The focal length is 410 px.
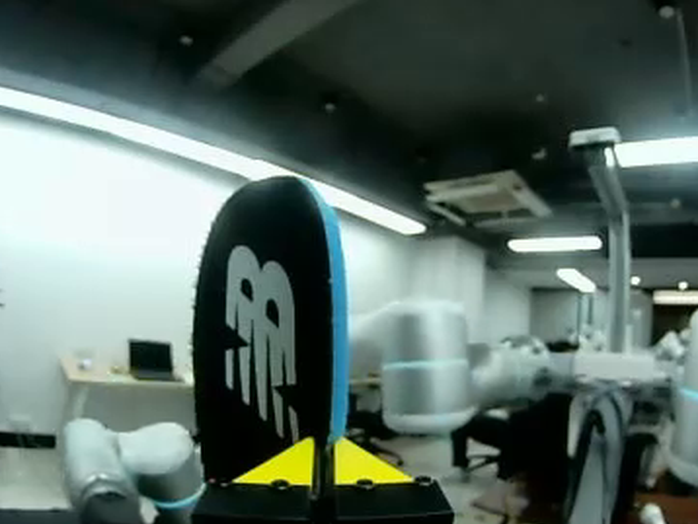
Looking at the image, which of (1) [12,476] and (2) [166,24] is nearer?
(1) [12,476]

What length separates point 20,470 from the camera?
5.935 ft

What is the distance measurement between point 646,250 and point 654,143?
388.9 centimetres

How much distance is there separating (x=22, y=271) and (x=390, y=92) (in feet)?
10.893

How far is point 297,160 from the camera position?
353.6 cm

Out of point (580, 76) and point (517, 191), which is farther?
point (517, 191)

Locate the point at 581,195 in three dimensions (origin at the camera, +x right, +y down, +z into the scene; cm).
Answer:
(239.6, -70.3, 372.2)

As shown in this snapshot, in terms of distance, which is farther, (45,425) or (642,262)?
(642,262)

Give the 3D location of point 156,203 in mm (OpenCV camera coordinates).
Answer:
(-1556, -493, 3082)

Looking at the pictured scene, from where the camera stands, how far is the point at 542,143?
3.533m

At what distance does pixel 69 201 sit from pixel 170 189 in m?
0.880

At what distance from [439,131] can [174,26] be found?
8.842ft

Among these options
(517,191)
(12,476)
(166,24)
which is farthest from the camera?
(517,191)

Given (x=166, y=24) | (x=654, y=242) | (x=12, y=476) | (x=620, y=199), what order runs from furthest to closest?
1. (x=654, y=242)
2. (x=166, y=24)
3. (x=12, y=476)
4. (x=620, y=199)

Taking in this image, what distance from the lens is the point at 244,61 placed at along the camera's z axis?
2.560 meters

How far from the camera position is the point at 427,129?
3995mm

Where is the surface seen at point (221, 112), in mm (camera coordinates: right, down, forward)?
(-1017, -1227, 3072)

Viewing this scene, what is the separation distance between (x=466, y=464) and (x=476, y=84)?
3.183 m

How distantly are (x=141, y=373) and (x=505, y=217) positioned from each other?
12.923 feet

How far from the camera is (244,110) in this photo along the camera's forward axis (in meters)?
3.203

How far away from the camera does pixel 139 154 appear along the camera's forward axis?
2.994 metres

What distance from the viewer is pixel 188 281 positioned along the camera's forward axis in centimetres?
321.4

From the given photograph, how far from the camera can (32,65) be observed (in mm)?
1995
